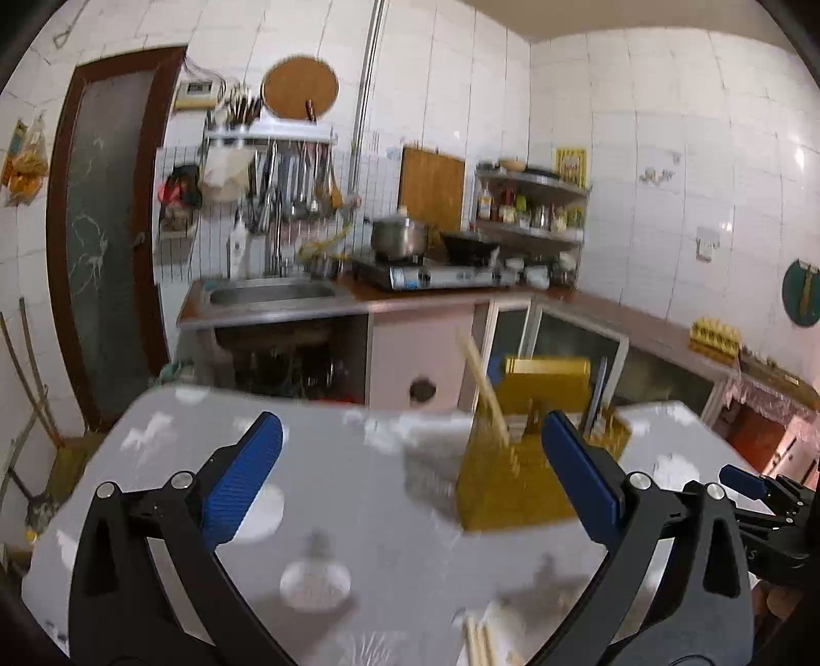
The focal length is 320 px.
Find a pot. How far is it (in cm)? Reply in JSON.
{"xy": [397, 236], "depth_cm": 124.1}
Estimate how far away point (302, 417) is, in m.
0.422
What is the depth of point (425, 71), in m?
1.382
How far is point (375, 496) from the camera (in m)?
0.308
